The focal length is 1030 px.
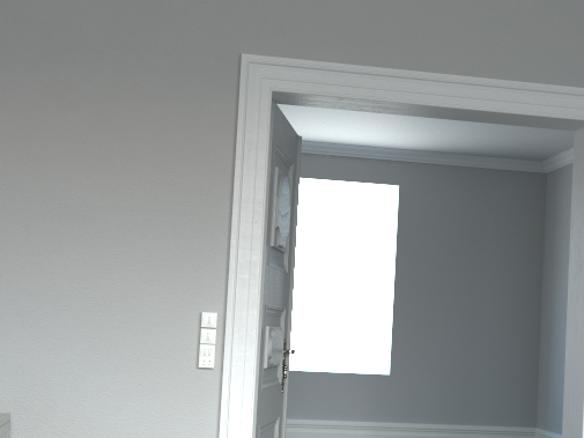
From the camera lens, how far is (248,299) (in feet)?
13.4

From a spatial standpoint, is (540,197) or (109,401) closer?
(109,401)

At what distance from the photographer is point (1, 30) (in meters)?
4.08

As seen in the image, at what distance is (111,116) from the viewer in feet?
13.5

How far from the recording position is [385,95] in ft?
13.9

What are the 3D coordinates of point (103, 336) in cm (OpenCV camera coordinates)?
(-73, 46, 401)

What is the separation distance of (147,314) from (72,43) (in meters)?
1.10

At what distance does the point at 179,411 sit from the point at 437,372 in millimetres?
5198

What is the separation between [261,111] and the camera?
416 cm

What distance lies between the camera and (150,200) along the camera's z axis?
13.4 feet

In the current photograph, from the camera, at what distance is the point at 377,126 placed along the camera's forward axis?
8.06m

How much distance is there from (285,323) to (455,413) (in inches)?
174

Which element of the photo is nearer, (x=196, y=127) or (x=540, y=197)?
(x=196, y=127)

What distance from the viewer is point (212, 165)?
4.13m

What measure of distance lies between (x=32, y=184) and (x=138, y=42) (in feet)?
2.27

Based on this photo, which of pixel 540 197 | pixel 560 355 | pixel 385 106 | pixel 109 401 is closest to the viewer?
pixel 109 401

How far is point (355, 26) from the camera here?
4.26 m

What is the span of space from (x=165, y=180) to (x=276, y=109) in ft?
2.03

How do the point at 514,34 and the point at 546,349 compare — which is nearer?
the point at 514,34

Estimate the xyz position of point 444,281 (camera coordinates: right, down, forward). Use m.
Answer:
(1.35, 0.55, 8.98)

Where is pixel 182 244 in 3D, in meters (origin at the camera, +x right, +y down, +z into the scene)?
(-0.43, 0.10, 4.08)

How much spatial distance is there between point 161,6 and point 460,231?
5.36 m

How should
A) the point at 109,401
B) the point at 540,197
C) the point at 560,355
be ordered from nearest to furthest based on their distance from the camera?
1. the point at 109,401
2. the point at 560,355
3. the point at 540,197
